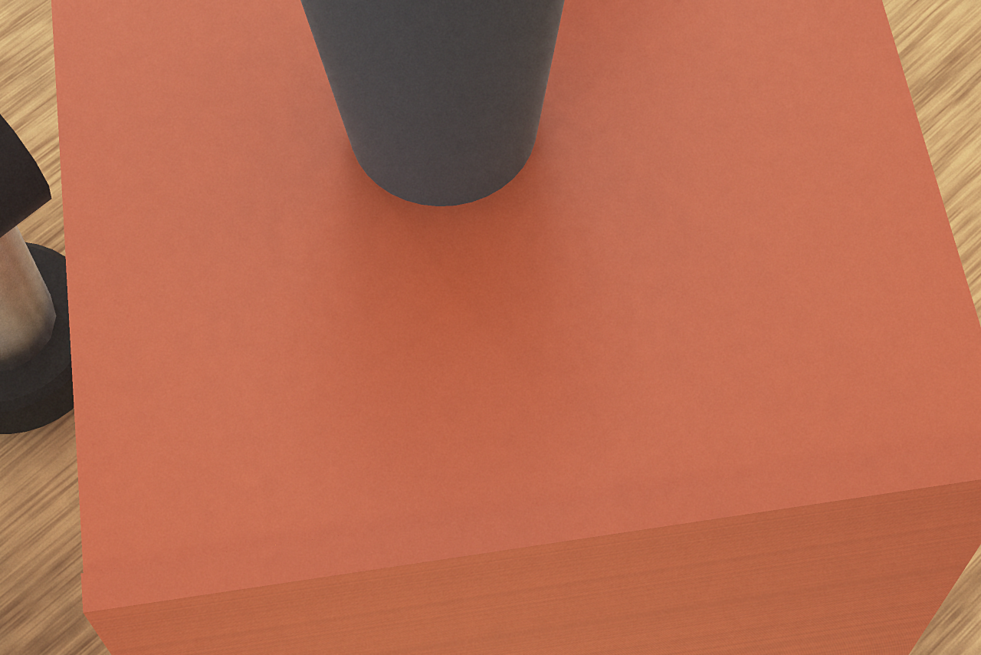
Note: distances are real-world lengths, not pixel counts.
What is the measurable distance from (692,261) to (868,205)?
1.97 inches

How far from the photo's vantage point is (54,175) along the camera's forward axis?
3.373ft

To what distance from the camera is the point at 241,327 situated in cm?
47.5

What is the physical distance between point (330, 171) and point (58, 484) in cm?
49.9

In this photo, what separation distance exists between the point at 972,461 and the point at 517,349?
0.116m

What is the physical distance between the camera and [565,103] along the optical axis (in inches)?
19.86

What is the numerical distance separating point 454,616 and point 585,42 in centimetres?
16.1

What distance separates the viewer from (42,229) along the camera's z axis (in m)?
1.013

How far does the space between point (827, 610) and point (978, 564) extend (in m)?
0.414

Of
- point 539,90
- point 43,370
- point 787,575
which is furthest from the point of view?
point 43,370

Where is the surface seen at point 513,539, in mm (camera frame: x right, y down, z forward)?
(5, 51, 448)

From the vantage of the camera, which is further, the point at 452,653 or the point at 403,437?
the point at 452,653

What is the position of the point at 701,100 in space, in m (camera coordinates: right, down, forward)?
(0.057, -0.061, 0.504)

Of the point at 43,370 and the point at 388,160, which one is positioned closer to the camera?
the point at 388,160

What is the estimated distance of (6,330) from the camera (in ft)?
2.967

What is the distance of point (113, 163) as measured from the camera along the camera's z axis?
498mm

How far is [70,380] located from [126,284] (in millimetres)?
475

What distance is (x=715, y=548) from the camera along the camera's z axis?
1.541ft

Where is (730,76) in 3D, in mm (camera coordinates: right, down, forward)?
(66, -69, 508)

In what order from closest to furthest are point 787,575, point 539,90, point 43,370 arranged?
point 539,90, point 787,575, point 43,370

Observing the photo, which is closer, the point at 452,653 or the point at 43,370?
the point at 452,653

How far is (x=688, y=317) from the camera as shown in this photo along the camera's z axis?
1.558ft

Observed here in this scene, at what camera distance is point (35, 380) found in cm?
93.3
